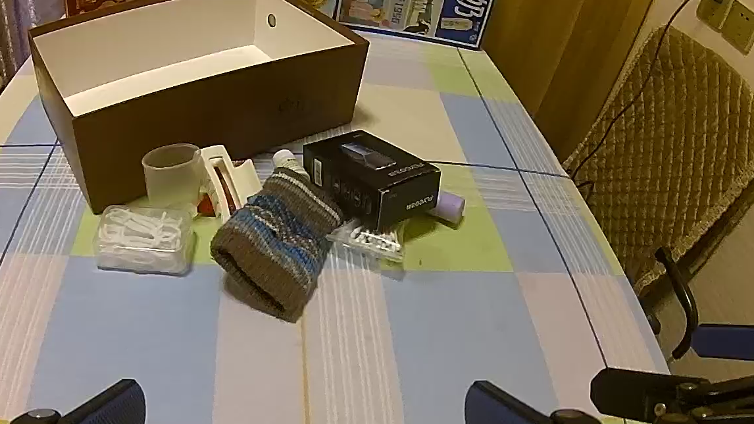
- To move the translucent cup farther from the middle of the picture, which way would it have to go, left or right?
- Left.
- To drag the open brown box @ (212, 111) toward the middle of the image, which side of it do you hold, right or left?
- Right.
- If this image were displayed normally, would the white clip show up on the left or right half?
- Left.
